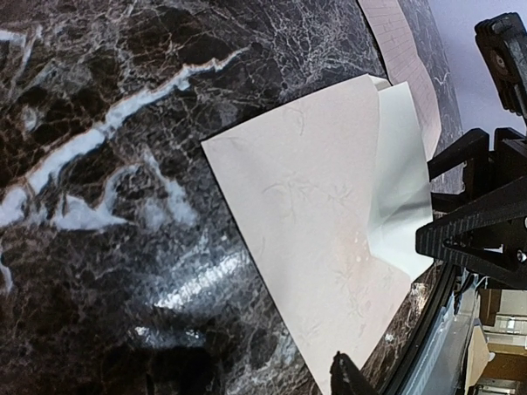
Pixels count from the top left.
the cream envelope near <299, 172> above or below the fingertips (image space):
above
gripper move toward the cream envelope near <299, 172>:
0 inches to the right, 2 inches up and 2 inches forward
